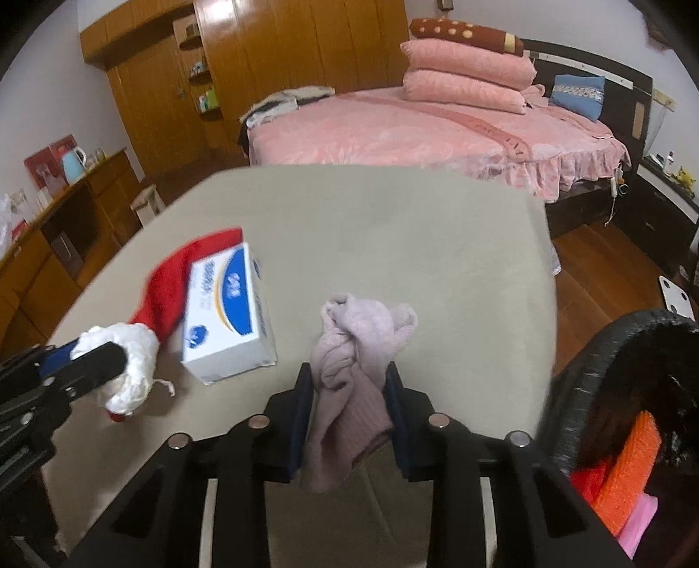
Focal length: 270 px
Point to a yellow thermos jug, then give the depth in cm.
I don't see a yellow thermos jug.
Distance, the point at (180, 131) to the point at (556, 203)? I need it in cm. Tell me briefly.
Close to 374.8 cm.
How far apart, point to point, are the point at (267, 104) and the point at (459, 85)? I need it in cm. Tell me briefly.
Just about 110.1 cm.
